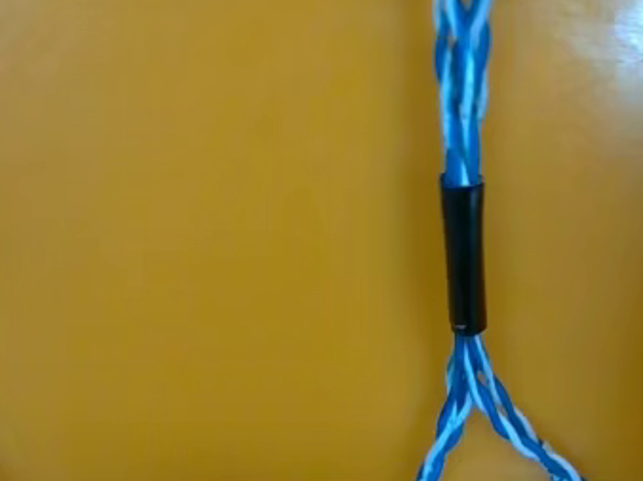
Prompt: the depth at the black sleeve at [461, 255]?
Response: Around 9.7cm

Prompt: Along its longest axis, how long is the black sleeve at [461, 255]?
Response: Around 2.0cm

